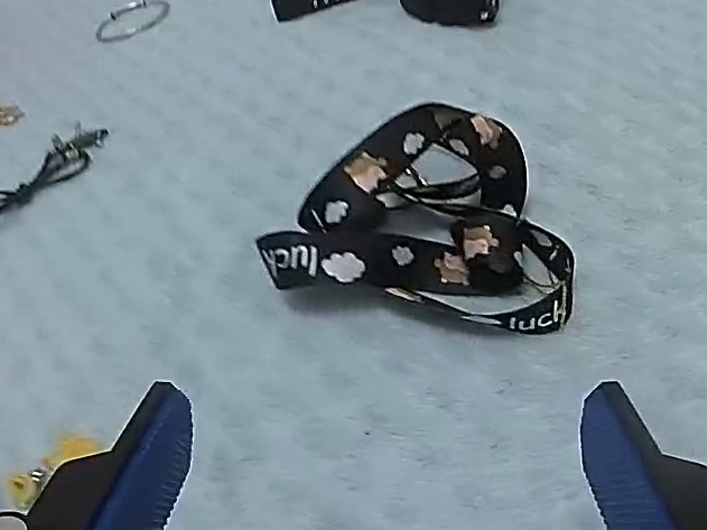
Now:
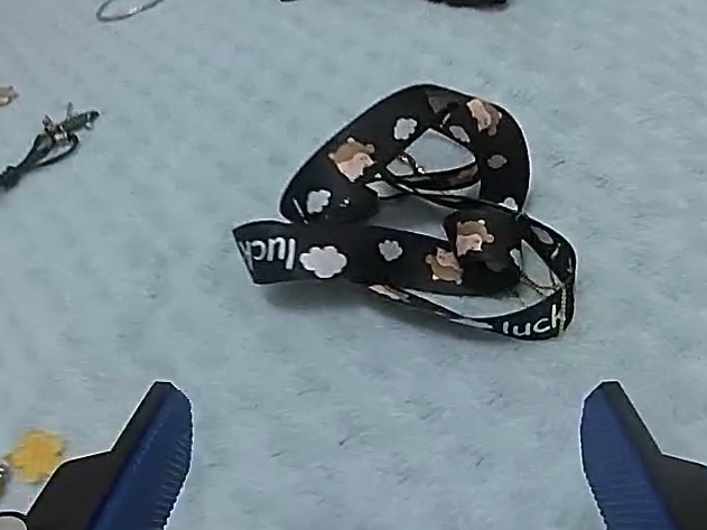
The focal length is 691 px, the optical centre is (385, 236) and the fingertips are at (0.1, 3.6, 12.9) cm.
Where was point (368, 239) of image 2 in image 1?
[382, 246]
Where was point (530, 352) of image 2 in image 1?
[535, 345]
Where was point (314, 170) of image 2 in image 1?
[331, 184]
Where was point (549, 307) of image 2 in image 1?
[551, 303]
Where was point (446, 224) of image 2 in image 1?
[452, 231]
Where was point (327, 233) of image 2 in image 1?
[345, 241]
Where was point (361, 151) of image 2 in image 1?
[374, 165]
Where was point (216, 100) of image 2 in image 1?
[223, 117]
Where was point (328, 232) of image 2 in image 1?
[346, 240]
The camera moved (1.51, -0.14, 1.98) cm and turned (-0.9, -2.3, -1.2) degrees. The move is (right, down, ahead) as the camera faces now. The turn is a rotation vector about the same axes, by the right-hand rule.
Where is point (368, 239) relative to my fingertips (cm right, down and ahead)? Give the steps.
In image 1: (382, 246)
Lens distortion: small
With the camera's turn undone = (382, 246) rotated by (0.9, 2.3, 1.2) degrees = (410, 235)
Parallax in x = 410 − 368 = 42 px
Pixels from centre = 410 − 385 = 25 px
Depth = (focal length × move right − pixels from centre × move ahead) ÷ parallax = (691 × 1.51 − 25 × 1.98) ÷ 42 = (1043.41 − 49.5) ÷ 42 = 993.91 ÷ 42 = 23.7 cm
Right of the camera = (x − centre x) × depth ÷ focal length = (368 − 385) × 23.7 ÷ 691 = -0.6 cm
Down from the camera = (y − centre y) × depth ÷ focal length = (239 − 236) × 23.7 ÷ 691 = 0.1 cm
From the fingertips = (right, down, depth) − fingertips = (-0.6, 0.1, 23.7) − (0.1, 3.6, 12.9) = (-0.7, -3.5, 10.8) cm
Between the fingers? no
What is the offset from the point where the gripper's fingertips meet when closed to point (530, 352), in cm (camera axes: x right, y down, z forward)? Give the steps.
In image 1: (535, 345)
Lens distortion: small
With the camera's turn undone = (535, 345) rotated by (0.9, 2.3, 1.2) degrees = (562, 338)
Parallax in x = 562 − 530 = 32 px
Pixels from centre = 562 − 385 = 177 px
Depth = (focal length × move right − pixels from centre × move ahead) ÷ parallax = (691 × 1.51 − 177 × 1.98) ÷ 32 = (1043.41 − 350.46) ÷ 32 = 692.95 ÷ 32 = 21.7 cm
Right of the camera = (x − centre x) × depth ÷ focal length = (530 − 385) × 21.7 ÷ 691 = 4.6 cm
Down from the camera = (y − centre y) × depth ÷ focal length = (352 − 236) × 21.7 ÷ 691 = 3.6 cm
From the fingertips = (right, down, depth) − fingertips = (4.6, 3.6, 21.7) − (0.1, 3.6, 12.9) = (4.5, 0.0, 8.8) cm
Between the fingers? no
